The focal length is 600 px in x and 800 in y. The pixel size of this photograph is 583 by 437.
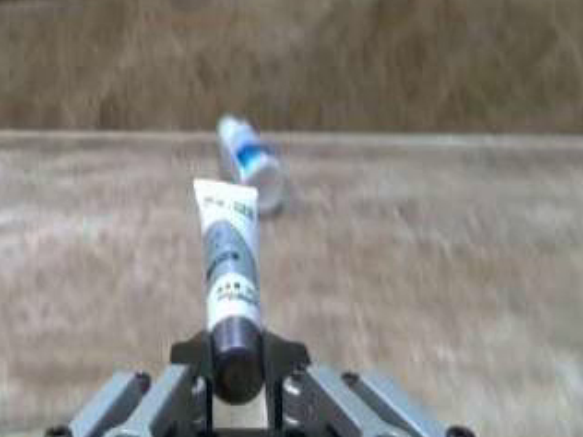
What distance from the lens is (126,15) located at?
2.129 feet

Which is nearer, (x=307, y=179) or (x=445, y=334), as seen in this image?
(x=445, y=334)

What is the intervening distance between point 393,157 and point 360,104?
6.1 centimetres

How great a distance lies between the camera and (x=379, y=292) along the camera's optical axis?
0.409 metres

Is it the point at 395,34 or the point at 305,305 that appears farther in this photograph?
the point at 395,34

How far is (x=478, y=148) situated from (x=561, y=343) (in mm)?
238

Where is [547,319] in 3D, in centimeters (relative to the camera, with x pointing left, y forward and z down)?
(-14.7, 37.8, 4.4)

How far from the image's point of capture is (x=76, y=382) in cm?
34.4

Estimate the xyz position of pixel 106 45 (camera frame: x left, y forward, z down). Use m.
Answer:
(0.213, 0.665, -0.149)

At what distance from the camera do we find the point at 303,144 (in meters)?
0.618

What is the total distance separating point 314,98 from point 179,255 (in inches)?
8.91

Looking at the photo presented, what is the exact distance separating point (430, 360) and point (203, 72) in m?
0.381

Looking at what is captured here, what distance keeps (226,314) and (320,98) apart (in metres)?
0.420

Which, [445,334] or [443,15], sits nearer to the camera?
[445,334]

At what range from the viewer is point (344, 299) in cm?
40.3

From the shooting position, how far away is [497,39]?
56.8 cm

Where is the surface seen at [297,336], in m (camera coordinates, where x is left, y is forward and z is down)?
(-0.003, 0.374, 0.054)

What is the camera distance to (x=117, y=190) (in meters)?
0.562

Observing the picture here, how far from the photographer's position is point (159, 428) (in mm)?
140

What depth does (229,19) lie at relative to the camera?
0.623 metres

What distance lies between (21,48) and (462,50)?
50.1cm

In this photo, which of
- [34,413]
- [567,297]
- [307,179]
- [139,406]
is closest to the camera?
[139,406]

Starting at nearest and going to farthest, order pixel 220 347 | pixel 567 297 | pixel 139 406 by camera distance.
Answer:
pixel 139 406, pixel 220 347, pixel 567 297
